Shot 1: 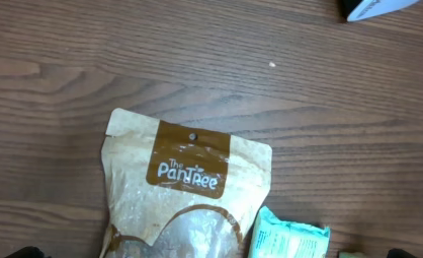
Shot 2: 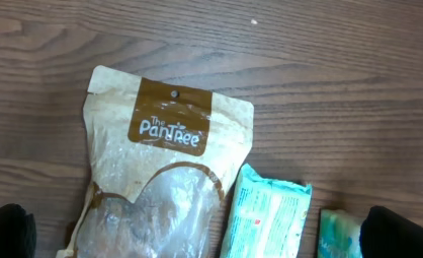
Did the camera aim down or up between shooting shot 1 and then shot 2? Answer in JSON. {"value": "down"}
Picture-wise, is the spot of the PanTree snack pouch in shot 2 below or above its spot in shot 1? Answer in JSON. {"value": "above"}
